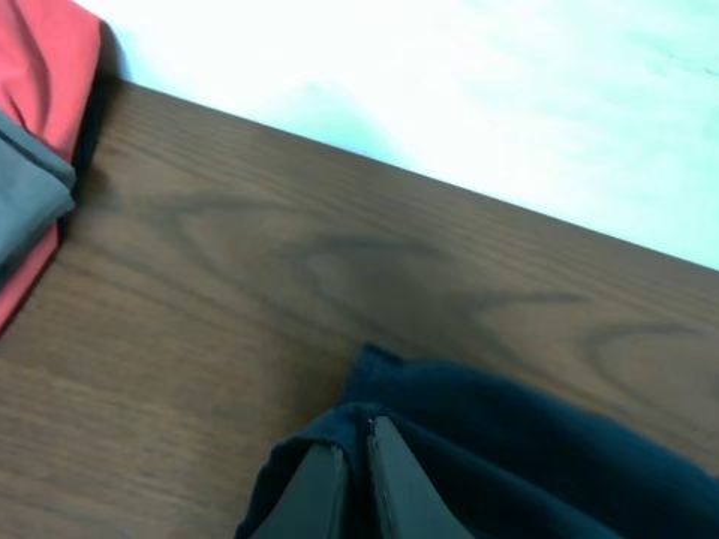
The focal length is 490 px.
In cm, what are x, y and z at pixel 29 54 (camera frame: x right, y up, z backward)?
(-18.8, 12.2, -27.4)

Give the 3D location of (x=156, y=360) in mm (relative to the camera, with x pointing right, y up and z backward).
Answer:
(-109, -49, -260)

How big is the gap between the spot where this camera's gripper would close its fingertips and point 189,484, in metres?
0.17

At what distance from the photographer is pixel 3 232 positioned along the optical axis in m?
0.23

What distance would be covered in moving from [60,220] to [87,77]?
0.09 meters

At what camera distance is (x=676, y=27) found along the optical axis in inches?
9.68

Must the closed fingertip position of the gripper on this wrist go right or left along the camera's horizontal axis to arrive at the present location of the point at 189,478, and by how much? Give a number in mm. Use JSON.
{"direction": "left", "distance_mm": 82}

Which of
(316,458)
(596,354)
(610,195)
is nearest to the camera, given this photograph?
(316,458)

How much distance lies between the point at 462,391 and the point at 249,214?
0.17 meters

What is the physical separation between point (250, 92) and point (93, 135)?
108 mm

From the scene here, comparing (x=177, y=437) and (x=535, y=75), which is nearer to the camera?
(x=177, y=437)

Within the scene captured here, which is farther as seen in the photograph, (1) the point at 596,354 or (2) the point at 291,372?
(1) the point at 596,354

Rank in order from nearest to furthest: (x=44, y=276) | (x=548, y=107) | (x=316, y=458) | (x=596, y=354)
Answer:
(x=316, y=458)
(x=44, y=276)
(x=548, y=107)
(x=596, y=354)

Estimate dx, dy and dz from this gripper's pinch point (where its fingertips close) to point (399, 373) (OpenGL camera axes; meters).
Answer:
(0.024, -0.027, -0.190)

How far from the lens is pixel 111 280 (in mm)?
275

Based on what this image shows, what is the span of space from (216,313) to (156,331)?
33 mm

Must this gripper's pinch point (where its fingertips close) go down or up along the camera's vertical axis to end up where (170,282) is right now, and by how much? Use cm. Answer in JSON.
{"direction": "up", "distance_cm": 2.6}

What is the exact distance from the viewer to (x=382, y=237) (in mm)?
331

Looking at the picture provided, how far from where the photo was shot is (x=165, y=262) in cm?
28.8

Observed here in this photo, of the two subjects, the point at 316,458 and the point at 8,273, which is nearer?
the point at 316,458

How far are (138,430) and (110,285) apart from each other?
0.09 m

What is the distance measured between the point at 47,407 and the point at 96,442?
3.0 cm

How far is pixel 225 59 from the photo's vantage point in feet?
1.05

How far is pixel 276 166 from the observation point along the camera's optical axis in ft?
1.12

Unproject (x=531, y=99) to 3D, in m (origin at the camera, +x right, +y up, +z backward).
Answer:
(0.105, 0.104, -0.297)

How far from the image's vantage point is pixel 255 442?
25.0 cm

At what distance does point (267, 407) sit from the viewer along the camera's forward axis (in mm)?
260
